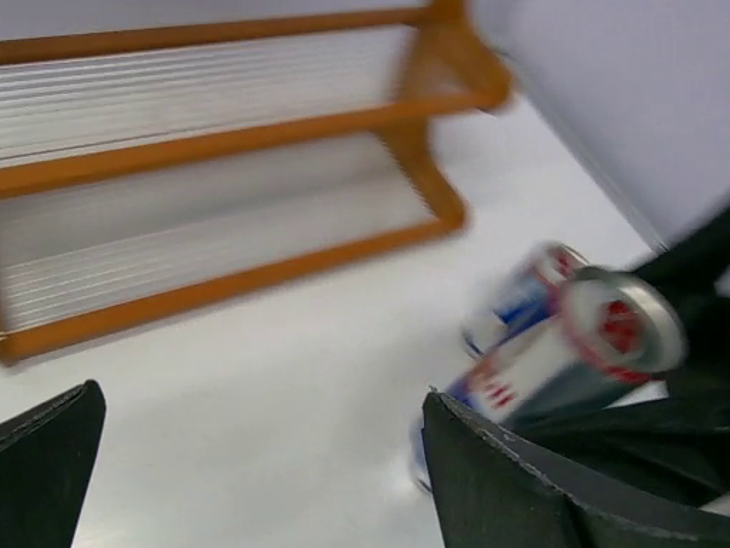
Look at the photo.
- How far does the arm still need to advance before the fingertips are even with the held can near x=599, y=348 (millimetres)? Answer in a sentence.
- Looking down the gripper's axis, the fingertips are behind the held can near x=599, y=348 by 48 millimetres.
